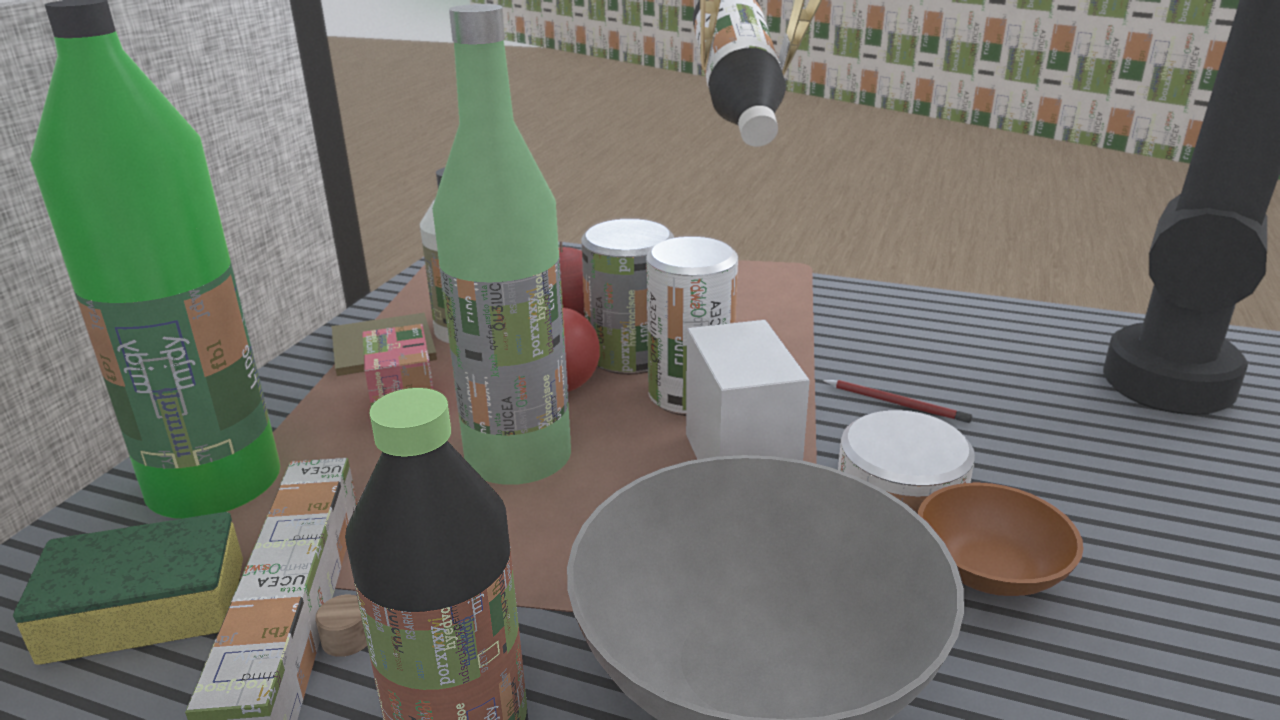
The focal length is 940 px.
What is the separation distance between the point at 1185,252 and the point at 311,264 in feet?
2.990

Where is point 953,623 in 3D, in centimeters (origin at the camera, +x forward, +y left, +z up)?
(42.4, -14.2, -12.0)

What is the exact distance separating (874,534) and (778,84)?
413 mm

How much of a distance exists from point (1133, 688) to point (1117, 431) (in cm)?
25.6

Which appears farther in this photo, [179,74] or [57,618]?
[179,74]

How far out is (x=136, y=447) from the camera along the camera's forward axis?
588 millimetres

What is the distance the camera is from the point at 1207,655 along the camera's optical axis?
49.4 centimetres

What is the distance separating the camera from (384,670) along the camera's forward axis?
0.400 metres

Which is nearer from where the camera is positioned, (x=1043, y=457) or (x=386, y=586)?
(x=386, y=586)

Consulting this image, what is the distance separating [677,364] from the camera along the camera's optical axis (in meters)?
0.685

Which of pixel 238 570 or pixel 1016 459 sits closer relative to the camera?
pixel 238 570

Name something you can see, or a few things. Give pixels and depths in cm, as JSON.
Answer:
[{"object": "pen", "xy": [901, 400], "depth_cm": 71.5}]

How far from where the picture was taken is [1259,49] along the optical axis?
0.596 m

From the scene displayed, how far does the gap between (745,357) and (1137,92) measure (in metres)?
3.257

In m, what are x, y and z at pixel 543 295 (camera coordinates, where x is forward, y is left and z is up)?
(0.583, 0.060, 0.040)

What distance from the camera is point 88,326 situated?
554mm

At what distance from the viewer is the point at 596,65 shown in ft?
15.874

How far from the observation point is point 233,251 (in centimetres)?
100.4
